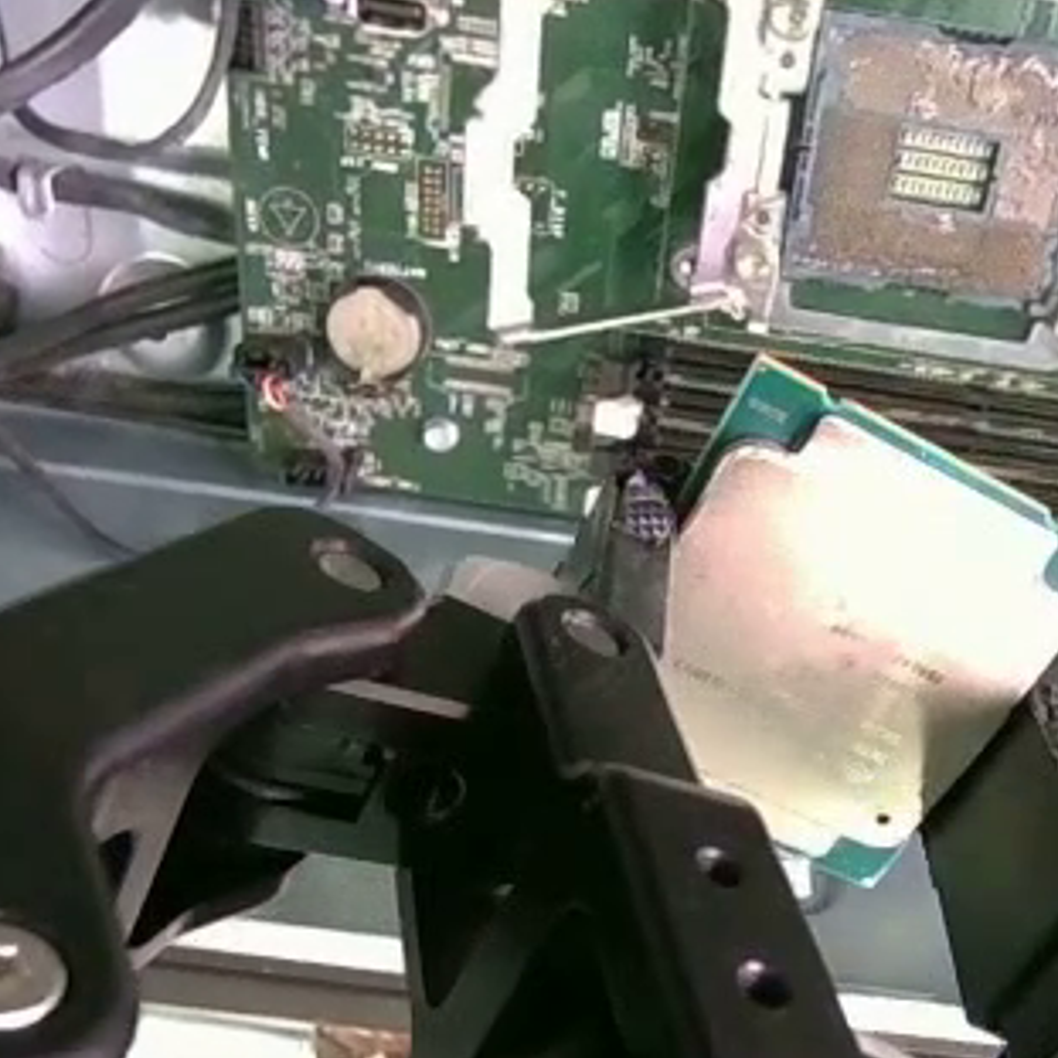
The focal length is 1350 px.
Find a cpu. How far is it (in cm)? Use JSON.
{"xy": [882, 631], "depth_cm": 14.7}
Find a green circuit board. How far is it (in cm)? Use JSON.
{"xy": [416, 233], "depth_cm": 28.1}
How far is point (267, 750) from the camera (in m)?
0.11
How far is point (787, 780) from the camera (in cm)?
15.7
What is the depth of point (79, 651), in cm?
8.5
